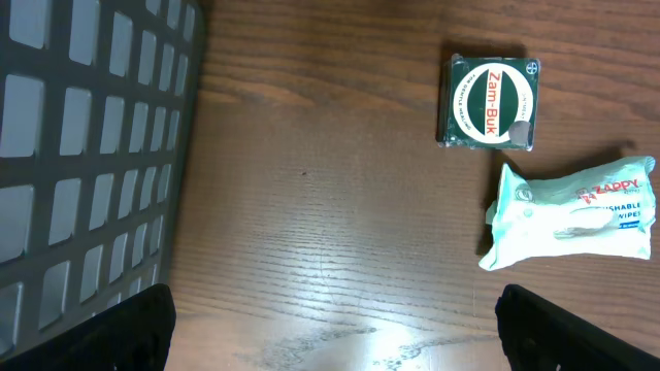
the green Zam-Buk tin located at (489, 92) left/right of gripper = right
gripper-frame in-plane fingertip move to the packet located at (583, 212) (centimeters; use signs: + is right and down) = +17.1, +4.3
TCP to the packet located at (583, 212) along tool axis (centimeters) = 12.4
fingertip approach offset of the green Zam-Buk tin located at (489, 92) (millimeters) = 168
